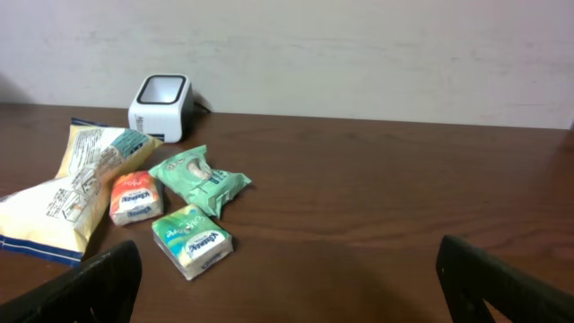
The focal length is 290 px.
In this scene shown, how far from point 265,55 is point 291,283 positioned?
1.408 ft

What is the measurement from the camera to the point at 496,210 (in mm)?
361

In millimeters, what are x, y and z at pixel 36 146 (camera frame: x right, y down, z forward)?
(-417, -23, 484)

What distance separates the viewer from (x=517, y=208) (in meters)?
0.365

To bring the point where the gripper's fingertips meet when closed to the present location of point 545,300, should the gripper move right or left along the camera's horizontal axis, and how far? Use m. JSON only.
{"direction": "right", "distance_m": 0.052}

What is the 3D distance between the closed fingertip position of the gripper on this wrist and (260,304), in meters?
0.183

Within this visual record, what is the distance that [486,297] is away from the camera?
0.073 meters

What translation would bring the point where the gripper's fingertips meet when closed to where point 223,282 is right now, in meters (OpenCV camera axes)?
(-0.056, 0.079, 0.176)

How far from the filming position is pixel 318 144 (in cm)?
50.1

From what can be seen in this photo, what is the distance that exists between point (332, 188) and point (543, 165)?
1.140 ft

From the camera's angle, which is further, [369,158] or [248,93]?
[248,93]

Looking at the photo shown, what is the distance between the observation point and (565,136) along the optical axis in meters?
0.543

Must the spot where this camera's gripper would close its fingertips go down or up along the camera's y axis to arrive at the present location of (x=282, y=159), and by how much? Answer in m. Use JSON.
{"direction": "up", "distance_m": 0.036}

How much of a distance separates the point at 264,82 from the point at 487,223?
439 millimetres

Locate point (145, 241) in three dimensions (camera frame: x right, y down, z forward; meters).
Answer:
(-0.149, 0.088, 0.312)

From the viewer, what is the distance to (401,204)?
37.0cm

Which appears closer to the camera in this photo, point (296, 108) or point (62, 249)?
point (62, 249)

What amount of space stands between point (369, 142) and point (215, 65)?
0.331 meters

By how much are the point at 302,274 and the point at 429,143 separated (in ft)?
1.186

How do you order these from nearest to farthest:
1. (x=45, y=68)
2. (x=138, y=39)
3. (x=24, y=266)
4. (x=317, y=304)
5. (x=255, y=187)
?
(x=317, y=304)
(x=24, y=266)
(x=255, y=187)
(x=138, y=39)
(x=45, y=68)

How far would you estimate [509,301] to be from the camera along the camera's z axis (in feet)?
0.215

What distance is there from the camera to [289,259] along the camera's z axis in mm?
294

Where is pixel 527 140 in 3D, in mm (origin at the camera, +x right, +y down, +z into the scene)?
(447, -37, 529)

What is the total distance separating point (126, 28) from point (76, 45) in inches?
4.57

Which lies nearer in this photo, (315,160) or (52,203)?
(52,203)

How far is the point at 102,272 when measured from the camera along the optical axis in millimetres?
75

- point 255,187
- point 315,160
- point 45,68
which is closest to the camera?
point 255,187
